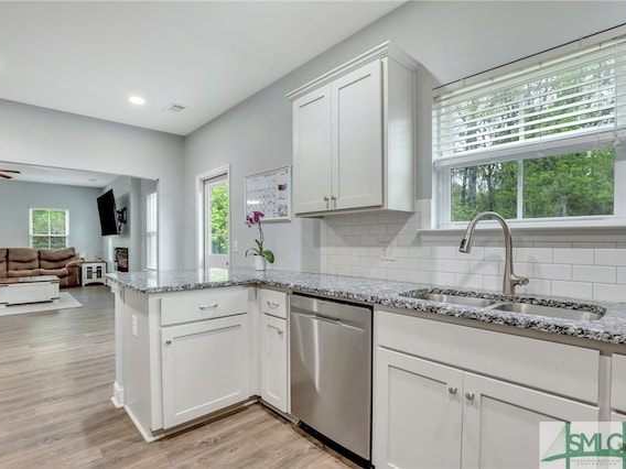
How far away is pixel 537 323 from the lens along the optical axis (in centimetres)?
114

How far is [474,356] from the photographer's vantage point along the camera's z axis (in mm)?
1310

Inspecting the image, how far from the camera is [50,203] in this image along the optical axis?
860 centimetres

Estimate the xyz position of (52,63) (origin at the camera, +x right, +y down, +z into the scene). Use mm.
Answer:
(-2248, -1477, 2843)

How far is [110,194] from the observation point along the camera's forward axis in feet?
23.9

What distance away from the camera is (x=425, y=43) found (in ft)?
7.08

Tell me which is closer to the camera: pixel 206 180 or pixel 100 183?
pixel 206 180

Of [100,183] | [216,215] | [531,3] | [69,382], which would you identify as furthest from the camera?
[100,183]

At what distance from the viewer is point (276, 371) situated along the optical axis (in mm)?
2215

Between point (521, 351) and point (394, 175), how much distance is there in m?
1.15

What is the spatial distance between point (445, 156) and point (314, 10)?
4.37 ft

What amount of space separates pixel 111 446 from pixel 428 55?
2.98m

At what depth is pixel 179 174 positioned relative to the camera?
4.89m

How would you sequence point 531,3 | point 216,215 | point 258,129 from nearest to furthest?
point 531,3, point 258,129, point 216,215

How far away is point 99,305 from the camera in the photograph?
5.90 metres

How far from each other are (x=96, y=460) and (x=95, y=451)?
0.30 feet

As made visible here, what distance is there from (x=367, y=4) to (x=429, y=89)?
74cm

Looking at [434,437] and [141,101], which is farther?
[141,101]

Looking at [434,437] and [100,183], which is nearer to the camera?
[434,437]

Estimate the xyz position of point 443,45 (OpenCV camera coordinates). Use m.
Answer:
(0.78, -1.14, 2.08)

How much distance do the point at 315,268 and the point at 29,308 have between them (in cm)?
555

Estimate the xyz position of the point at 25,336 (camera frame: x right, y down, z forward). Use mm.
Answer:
(-3473, 1232, 3977)

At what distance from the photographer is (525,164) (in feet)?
6.11
